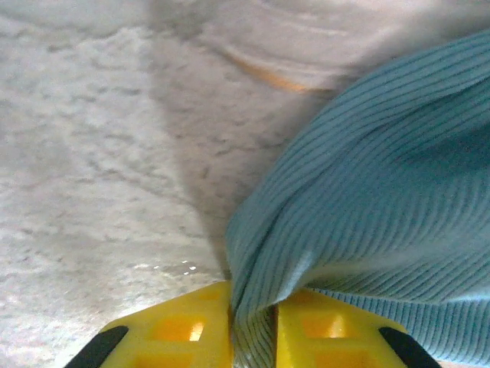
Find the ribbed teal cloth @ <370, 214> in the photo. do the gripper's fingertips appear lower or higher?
lower
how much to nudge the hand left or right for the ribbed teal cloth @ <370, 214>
0.027 m to the right
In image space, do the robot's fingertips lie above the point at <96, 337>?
yes
